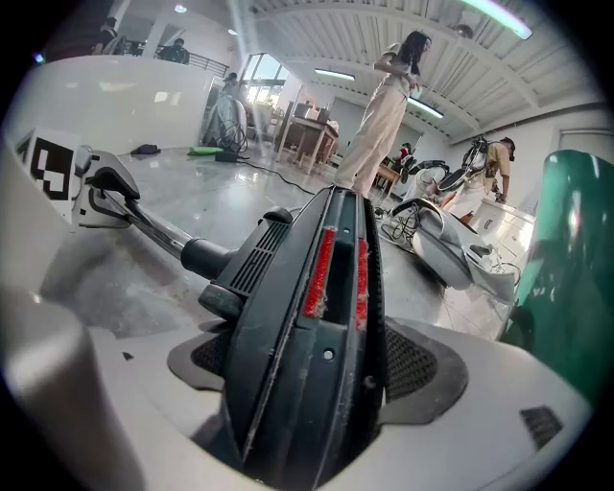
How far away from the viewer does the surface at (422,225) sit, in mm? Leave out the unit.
421
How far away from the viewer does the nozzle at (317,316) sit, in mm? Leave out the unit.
60
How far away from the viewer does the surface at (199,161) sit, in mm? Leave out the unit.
549
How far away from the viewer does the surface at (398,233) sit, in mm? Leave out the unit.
619
